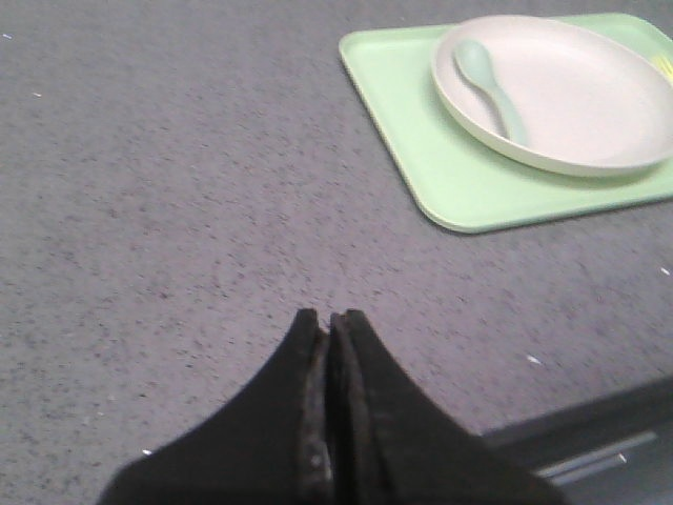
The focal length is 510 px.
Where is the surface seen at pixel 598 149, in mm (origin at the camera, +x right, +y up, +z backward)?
(223, 68, -444)

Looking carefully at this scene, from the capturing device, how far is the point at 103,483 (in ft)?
0.835

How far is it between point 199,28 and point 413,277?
35.9 cm

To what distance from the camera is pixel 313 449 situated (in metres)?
0.067

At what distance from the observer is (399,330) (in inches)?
12.68

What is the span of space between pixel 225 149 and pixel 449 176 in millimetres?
182

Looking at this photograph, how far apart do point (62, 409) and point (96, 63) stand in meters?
0.333

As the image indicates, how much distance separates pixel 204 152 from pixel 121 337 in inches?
6.64

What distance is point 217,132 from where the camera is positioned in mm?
434

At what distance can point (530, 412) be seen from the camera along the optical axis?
0.294 m

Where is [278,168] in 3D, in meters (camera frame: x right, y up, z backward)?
(-0.047, 0.048, -0.410)

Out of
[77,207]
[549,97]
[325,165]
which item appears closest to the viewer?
[77,207]

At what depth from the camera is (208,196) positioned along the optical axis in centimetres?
38.5

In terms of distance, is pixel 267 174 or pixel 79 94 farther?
pixel 79 94

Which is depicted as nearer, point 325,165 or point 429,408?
point 429,408

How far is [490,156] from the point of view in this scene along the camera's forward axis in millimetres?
432

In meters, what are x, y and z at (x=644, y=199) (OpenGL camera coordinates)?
(0.239, 0.023, -0.405)

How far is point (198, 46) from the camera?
1.686 ft

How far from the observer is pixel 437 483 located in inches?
2.37

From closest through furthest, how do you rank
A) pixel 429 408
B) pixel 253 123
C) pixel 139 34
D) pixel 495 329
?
pixel 429 408, pixel 495 329, pixel 253 123, pixel 139 34

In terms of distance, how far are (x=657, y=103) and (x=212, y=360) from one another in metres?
0.447

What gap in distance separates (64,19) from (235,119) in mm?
237

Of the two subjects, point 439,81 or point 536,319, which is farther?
point 439,81
